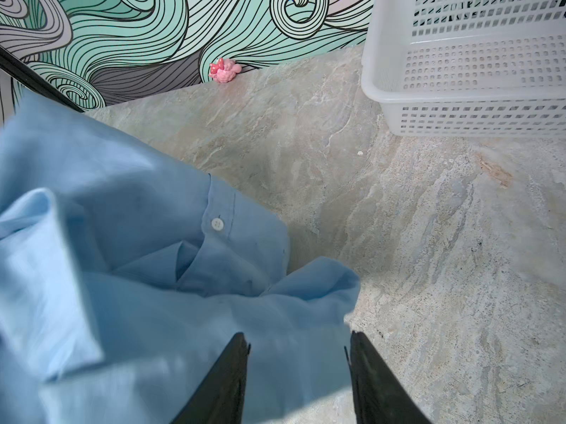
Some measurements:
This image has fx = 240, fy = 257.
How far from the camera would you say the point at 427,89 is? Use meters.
0.364m
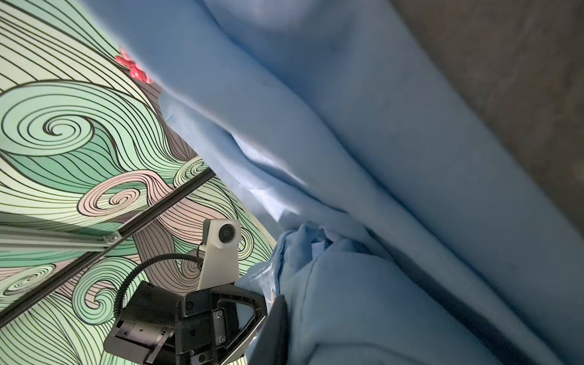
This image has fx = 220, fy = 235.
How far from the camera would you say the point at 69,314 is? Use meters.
0.669m
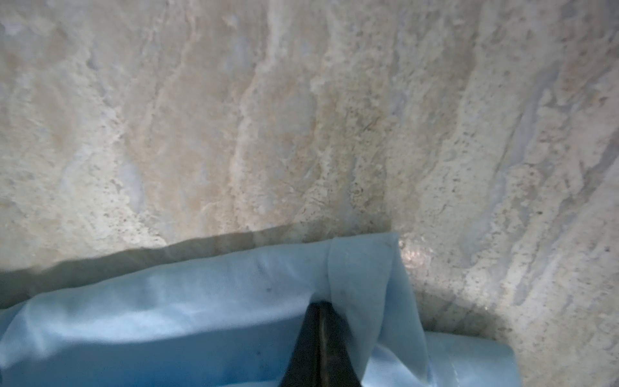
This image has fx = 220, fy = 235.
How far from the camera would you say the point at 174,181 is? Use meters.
0.086m
